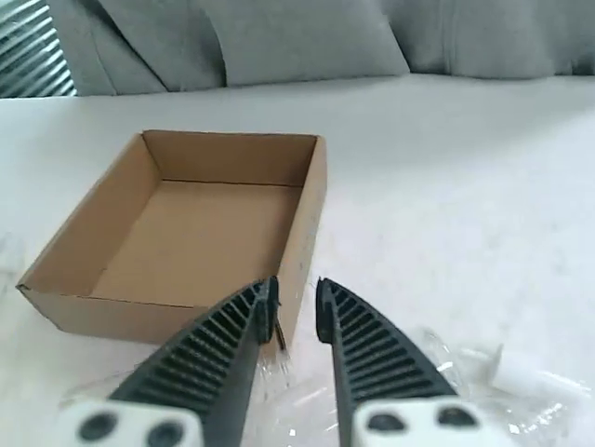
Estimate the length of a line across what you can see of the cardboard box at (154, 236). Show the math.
Real size ≈ 17.4 cm
Endpoints: (56, 233), (313, 241)
Size in the image = √((313 - 56)² + (241 - 233)²) = 257 px
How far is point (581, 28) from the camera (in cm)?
43.7
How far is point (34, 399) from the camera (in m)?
0.250
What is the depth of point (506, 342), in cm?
24.9
